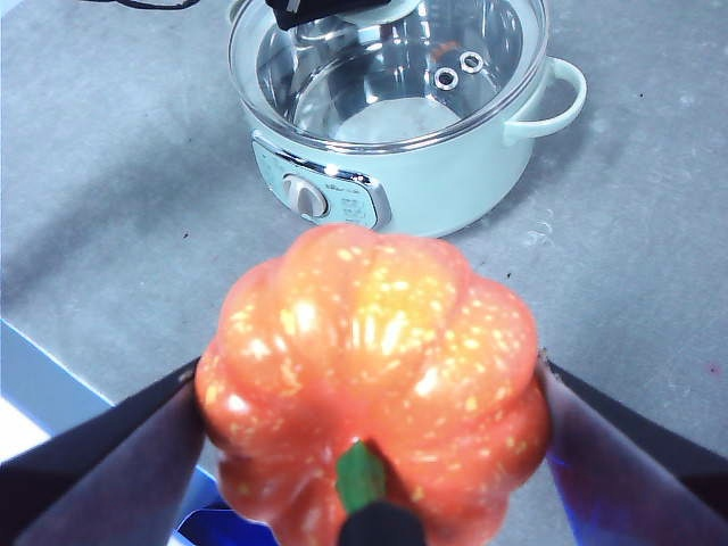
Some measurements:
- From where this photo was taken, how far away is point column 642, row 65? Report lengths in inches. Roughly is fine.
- 21 in.
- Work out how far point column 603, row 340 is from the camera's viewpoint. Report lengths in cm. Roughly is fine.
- 40 cm.
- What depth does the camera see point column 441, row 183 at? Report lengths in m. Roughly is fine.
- 0.37 m.
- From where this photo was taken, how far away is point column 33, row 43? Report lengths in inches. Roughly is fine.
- 26 in.
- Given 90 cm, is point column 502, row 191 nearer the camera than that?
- Yes.
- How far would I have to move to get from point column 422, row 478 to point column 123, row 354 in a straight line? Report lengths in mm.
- 415 mm.
